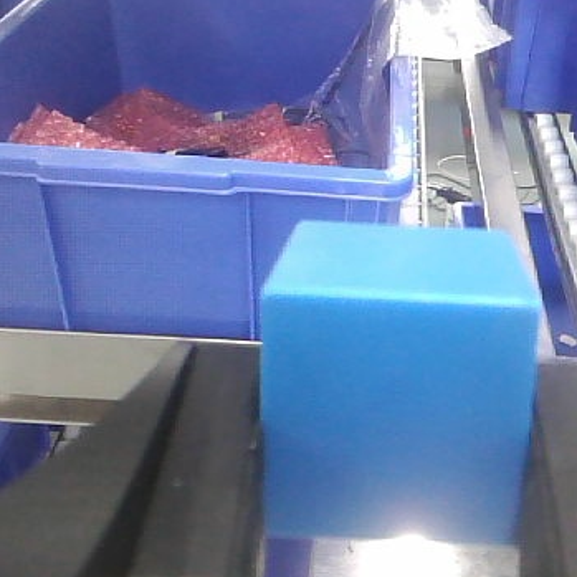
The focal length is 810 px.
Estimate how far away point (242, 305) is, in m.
0.588
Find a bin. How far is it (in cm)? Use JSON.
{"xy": [43, 237], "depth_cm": 55.2}
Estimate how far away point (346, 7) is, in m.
0.919
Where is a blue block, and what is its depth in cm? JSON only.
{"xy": [400, 331], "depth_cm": 9.6}
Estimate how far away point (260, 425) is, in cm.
10.1
